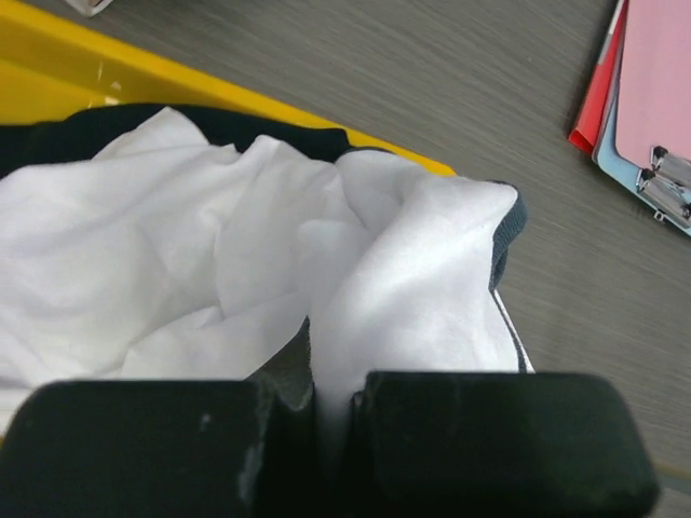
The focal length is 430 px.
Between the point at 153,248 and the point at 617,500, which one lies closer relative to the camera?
the point at 617,500

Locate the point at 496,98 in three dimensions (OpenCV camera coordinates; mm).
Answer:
(149, -162, 420)

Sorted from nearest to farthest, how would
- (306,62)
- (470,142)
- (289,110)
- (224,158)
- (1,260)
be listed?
(1,260)
(224,158)
(289,110)
(306,62)
(470,142)

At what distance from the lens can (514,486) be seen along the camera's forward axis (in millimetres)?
29

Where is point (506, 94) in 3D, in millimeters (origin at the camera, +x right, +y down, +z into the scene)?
(162, -169, 425)

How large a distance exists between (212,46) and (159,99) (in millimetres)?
77

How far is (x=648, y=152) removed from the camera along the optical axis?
45.6 cm

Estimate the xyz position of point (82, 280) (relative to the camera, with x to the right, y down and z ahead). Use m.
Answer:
(-0.114, 0.008, 0.181)

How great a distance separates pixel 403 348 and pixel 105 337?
150 millimetres

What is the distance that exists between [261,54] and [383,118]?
115 mm

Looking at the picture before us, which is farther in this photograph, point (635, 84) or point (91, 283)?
point (635, 84)

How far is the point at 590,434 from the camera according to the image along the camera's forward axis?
0.032m

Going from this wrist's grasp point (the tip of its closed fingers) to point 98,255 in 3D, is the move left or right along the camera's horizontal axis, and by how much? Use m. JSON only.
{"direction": "left", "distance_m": 0.105}

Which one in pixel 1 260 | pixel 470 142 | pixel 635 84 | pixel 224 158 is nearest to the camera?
pixel 1 260

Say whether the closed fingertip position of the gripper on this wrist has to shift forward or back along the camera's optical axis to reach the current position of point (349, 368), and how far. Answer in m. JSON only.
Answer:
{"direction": "back", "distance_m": 0.058}

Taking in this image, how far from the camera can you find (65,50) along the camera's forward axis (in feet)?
0.816

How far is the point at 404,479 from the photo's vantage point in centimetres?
3.0

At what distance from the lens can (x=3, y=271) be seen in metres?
0.172

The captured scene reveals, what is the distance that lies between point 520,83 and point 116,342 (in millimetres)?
433

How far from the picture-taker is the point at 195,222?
19.8 cm

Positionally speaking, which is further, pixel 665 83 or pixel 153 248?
pixel 665 83

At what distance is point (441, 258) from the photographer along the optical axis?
0.376 feet

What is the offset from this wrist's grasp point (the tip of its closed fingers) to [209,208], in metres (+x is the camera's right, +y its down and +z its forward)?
(-0.061, -0.043, 0.051)

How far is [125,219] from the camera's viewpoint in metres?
0.190

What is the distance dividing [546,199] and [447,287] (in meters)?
0.381

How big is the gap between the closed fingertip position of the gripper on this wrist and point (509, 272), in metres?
0.312

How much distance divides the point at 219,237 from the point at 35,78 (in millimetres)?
205
